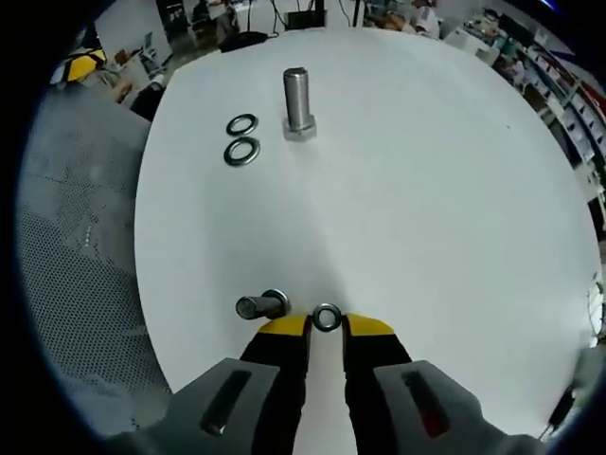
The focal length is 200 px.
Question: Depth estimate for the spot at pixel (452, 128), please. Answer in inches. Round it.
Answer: I'd estimate 8 in.

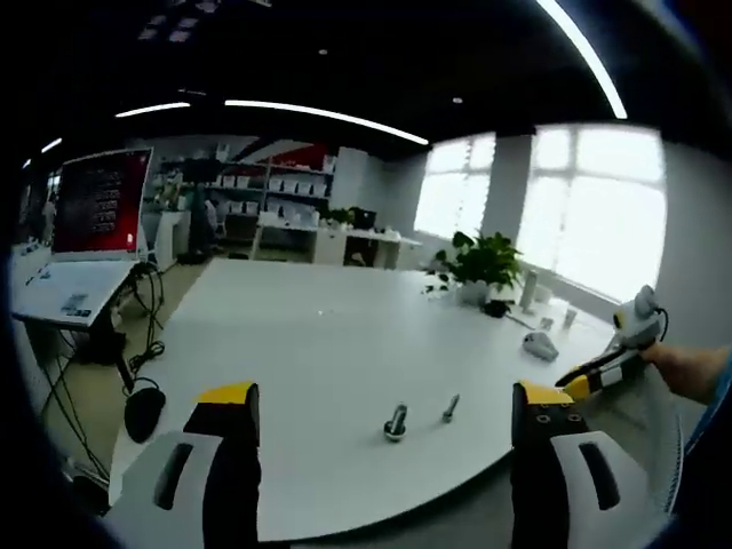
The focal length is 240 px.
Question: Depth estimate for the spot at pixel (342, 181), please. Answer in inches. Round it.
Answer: I'd estimate 210 in.

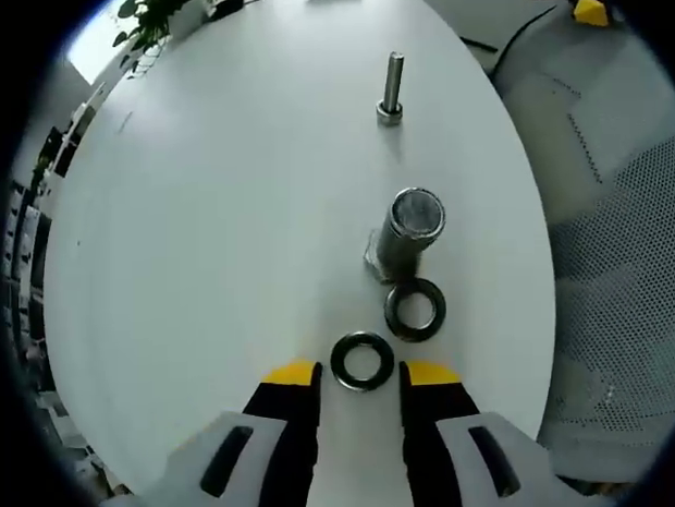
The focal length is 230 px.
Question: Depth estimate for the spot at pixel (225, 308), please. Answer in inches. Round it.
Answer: I'd estimate 6 in.

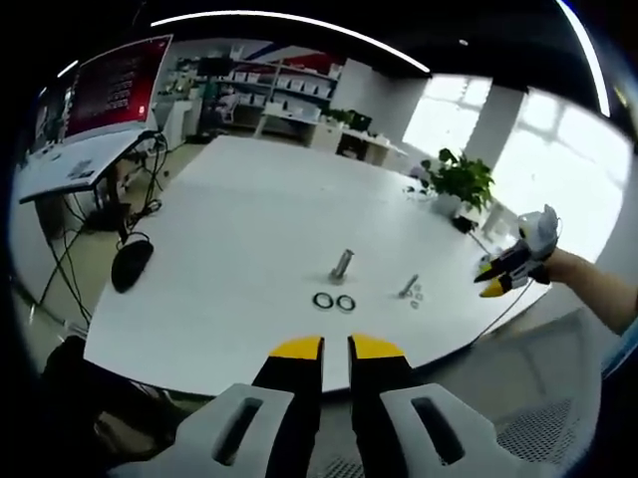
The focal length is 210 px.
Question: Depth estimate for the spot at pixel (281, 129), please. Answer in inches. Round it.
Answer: I'd estimate 183 in.

